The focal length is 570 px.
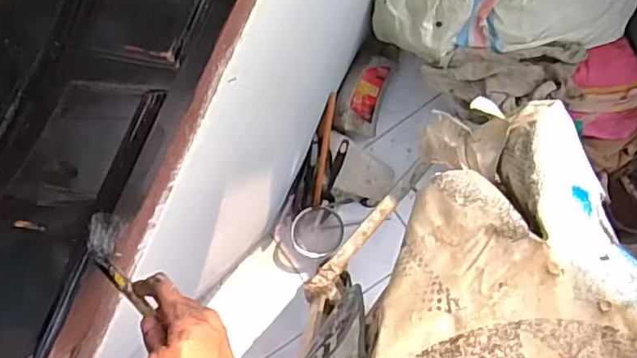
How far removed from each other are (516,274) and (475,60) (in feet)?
2.517

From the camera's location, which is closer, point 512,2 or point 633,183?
point 512,2

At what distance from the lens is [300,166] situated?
1.381m

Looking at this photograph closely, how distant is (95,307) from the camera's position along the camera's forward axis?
0.621m

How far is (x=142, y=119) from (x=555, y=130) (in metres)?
0.404

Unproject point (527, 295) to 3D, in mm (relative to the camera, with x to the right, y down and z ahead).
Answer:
(158, 88, 431)

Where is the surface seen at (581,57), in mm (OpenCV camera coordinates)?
(517, -238, 1085)

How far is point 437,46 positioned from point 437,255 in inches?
27.91

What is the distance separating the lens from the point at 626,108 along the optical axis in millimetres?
1129

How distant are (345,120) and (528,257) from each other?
947 millimetres

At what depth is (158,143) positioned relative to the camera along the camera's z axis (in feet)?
1.790

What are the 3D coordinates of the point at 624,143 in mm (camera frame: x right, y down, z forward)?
(632, -73, 1149)

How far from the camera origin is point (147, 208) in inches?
23.73

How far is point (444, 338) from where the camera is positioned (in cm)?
44.8

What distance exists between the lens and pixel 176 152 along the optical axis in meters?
0.598

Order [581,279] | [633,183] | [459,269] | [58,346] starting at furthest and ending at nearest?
[633,183], [58,346], [459,269], [581,279]

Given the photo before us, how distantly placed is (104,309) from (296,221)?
33.57 inches

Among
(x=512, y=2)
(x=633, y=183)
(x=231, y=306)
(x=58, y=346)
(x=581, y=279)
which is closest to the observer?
(x=581, y=279)

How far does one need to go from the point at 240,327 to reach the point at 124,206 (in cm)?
109.0

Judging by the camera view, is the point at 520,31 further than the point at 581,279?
Yes

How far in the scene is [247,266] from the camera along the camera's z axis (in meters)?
1.550

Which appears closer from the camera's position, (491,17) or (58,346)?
(58,346)

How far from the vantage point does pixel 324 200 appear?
145.2 cm
